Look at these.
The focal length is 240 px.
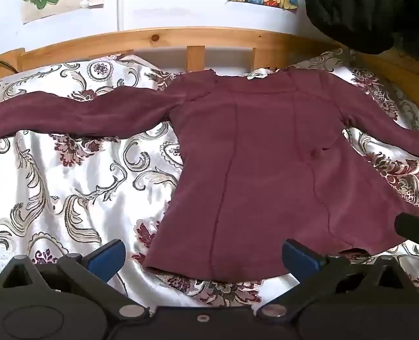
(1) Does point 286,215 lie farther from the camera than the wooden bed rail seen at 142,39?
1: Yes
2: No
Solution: 2
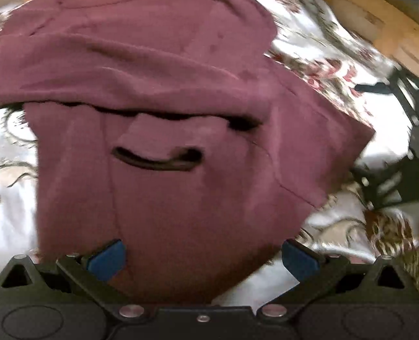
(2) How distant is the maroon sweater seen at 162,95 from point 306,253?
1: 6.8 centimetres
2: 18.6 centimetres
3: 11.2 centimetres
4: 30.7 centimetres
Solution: 2
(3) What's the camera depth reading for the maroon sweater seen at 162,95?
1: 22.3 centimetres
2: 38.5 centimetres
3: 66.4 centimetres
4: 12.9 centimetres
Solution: 1
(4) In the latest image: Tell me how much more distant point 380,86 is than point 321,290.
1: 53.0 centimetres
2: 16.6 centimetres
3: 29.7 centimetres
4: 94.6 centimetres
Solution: 2
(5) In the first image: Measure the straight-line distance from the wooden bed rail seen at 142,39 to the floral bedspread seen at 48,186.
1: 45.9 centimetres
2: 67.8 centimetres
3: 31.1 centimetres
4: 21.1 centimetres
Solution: 1
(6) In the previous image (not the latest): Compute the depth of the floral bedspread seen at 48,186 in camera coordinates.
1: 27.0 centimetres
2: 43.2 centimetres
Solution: 1
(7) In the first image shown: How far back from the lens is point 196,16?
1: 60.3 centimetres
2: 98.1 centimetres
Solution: 1
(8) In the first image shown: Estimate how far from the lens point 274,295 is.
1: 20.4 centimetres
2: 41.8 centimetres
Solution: 1
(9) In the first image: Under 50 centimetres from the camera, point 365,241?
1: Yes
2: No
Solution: 1
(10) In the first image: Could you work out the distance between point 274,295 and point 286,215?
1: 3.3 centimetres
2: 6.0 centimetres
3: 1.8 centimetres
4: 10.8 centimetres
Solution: 4
